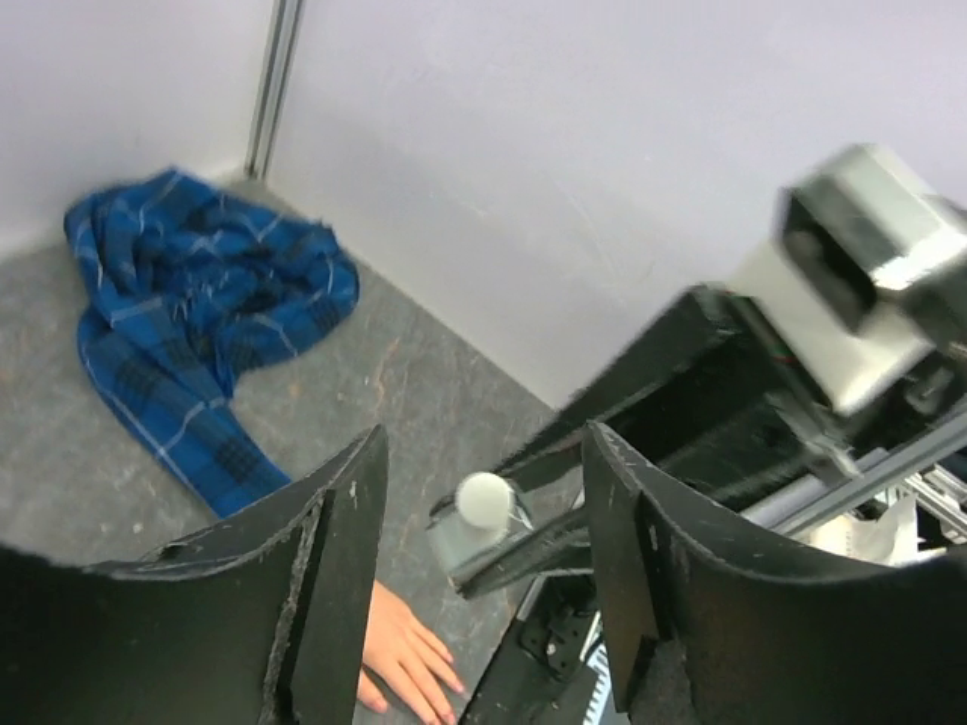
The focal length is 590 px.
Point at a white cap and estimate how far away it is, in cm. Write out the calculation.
Position in the image: (485, 497)
Endpoints: (455, 502), (512, 502)
Span in pixels = 512 − 455 = 57 px
Physical span ≈ 1.6 cm
Distance from the camera = focal length × physical span / span in pixels = 590 × 1.6 / 57 = 16.6 cm
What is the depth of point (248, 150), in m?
0.960
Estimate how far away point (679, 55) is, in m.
0.650
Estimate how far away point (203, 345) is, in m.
0.651
